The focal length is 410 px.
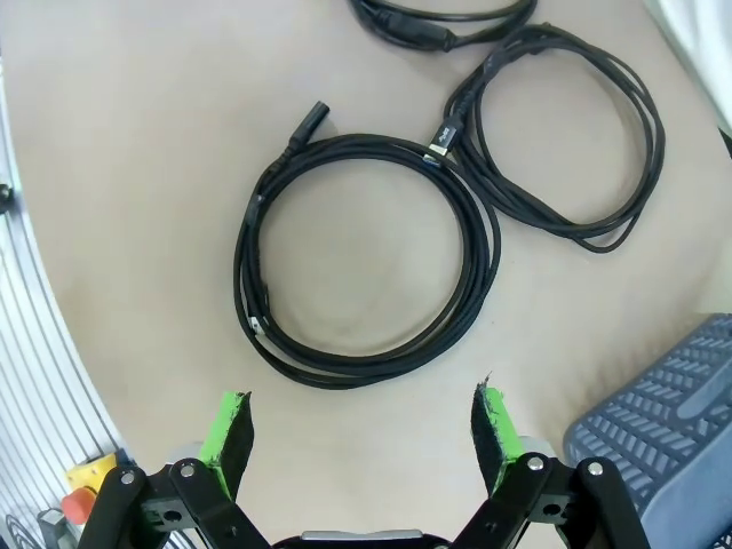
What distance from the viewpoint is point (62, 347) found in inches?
16.46

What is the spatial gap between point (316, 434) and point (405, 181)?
0.607 feet

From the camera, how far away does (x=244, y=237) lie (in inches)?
10.27

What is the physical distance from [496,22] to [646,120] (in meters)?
0.141

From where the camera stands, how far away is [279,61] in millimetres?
268

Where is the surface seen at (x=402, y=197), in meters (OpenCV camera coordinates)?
(0.024, -0.058, 0.271)

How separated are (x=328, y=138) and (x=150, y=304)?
17.4 cm

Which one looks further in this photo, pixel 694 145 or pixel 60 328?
pixel 60 328

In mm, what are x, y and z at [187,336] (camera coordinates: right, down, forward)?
(-128, 38, 274)

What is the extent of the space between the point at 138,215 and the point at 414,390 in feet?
0.775

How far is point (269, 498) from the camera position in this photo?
27.8 cm

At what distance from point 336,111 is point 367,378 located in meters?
0.183

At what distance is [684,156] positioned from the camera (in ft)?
0.884

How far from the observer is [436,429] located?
0.276 m

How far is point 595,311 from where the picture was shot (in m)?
0.274

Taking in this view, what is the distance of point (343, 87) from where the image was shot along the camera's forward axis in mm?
269

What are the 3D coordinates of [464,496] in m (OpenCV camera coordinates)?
(0.075, 0.162, 0.278)

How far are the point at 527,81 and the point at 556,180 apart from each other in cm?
7.8

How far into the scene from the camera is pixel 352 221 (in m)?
0.272

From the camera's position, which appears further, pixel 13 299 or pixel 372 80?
pixel 13 299
